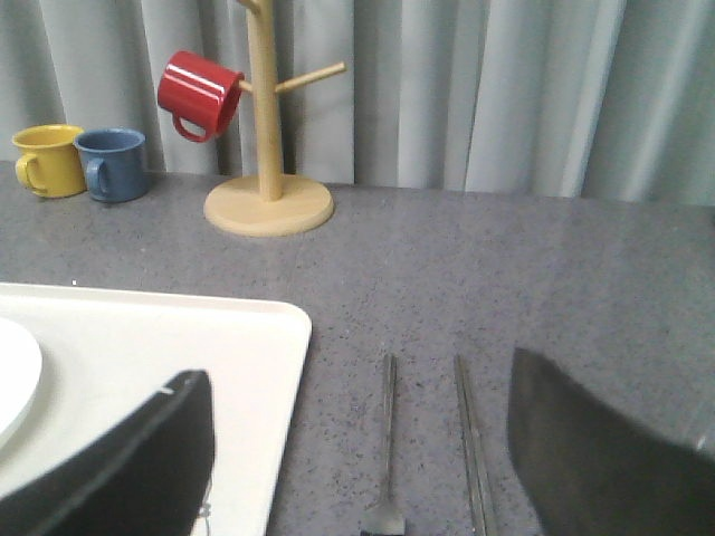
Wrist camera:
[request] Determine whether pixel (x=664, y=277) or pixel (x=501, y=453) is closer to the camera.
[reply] pixel (x=501, y=453)
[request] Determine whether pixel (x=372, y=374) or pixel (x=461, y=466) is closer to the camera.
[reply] pixel (x=461, y=466)
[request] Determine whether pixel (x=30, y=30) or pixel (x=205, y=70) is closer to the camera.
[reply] pixel (x=205, y=70)
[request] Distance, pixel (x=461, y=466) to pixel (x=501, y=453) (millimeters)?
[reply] 29
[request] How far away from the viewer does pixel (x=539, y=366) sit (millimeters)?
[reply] 108
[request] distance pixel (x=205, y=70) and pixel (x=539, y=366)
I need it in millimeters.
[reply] 542
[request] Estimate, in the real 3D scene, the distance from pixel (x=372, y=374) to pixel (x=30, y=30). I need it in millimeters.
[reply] 611
